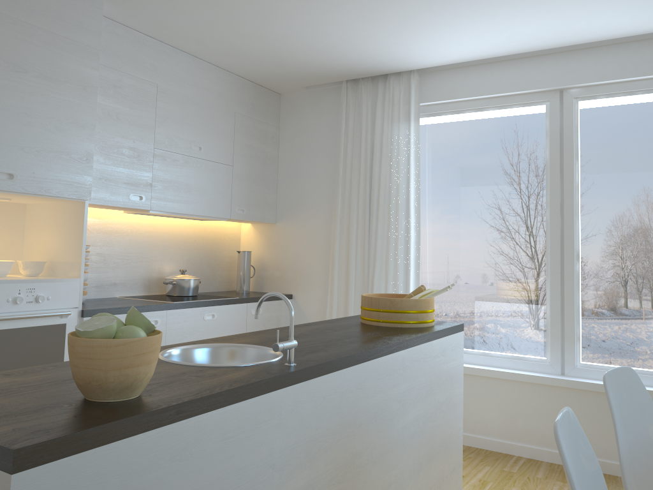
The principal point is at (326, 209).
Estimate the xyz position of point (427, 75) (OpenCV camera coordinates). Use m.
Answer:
(0.77, -1.02, 4.31)

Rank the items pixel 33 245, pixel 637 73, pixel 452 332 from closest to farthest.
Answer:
pixel 452 332
pixel 33 245
pixel 637 73

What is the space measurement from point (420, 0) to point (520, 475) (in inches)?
112

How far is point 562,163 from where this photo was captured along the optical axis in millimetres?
3863

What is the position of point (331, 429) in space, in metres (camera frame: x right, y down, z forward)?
(0.02, 0.70, 1.79)

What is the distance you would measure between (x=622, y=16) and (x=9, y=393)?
348 cm

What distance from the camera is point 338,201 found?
453 cm

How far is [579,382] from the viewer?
11.6ft

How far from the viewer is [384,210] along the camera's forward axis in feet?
14.1

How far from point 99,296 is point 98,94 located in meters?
1.37

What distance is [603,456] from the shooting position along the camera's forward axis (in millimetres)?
3486

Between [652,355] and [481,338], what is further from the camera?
[481,338]

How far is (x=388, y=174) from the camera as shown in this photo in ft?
14.2

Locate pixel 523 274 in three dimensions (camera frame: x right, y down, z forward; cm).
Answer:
(137, 45, 391)

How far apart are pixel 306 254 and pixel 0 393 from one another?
3.51 meters

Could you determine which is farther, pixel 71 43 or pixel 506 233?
pixel 506 233

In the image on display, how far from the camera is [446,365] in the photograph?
2.72 m

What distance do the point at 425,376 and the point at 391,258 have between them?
1.78 meters

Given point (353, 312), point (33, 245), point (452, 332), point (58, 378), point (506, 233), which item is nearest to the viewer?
point (58, 378)

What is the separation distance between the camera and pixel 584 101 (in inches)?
150

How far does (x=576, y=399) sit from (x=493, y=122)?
1950 mm

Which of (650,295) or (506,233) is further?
(506,233)

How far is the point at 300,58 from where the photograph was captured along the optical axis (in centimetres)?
409
